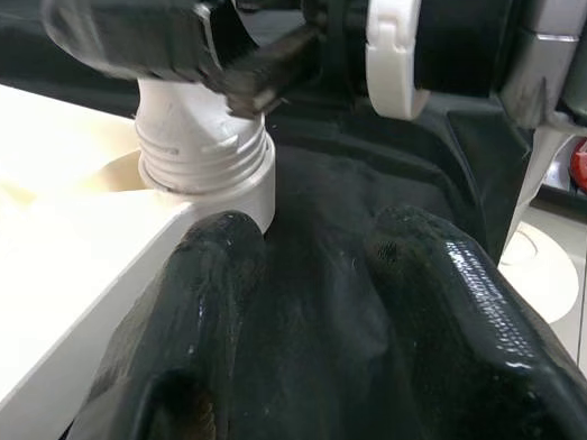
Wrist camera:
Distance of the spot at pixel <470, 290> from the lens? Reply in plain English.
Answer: The estimated depth of the spot at pixel <470, 290> from the camera is 64 mm.
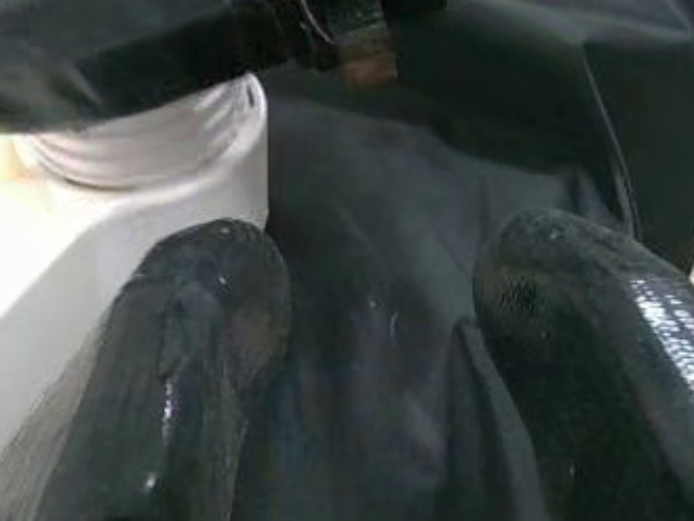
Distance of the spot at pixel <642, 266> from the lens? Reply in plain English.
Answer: The estimated depth of the spot at pixel <642, 266> from the camera is 75 mm.
